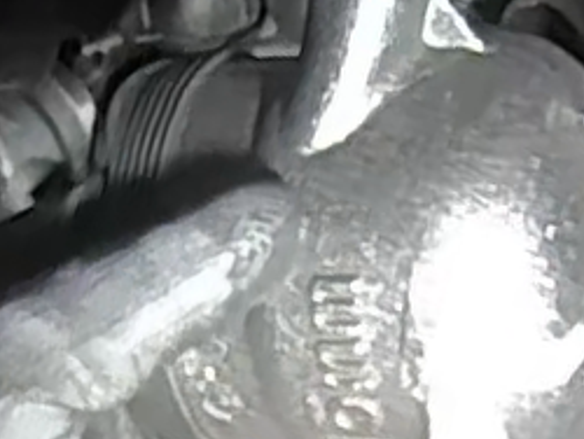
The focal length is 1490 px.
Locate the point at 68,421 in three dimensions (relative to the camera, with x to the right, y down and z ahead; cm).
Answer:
(-3.5, 3.1, 23.2)

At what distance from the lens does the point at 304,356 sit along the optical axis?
0.244m

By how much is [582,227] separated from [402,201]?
31 millimetres

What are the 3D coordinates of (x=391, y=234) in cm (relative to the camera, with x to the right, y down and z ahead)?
(1.6, 0.2, 23.5)

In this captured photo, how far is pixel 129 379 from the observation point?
0.764 feet

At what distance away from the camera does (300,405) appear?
0.817 ft

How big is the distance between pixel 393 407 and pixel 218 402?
0.117 ft

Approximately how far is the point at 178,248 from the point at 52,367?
0.087 feet

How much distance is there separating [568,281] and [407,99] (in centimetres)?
4.0

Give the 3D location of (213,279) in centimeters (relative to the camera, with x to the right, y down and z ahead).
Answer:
(-1.2, 0.9, 23.0)

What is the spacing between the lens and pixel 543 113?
24.3cm

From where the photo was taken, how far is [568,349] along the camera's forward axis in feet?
0.792

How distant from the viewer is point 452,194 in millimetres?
234

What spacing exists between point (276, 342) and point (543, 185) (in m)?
0.050

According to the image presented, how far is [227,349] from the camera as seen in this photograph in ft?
0.840

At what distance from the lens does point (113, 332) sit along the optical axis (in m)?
0.228

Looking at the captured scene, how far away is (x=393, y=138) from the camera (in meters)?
0.241

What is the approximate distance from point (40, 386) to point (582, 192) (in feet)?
0.303
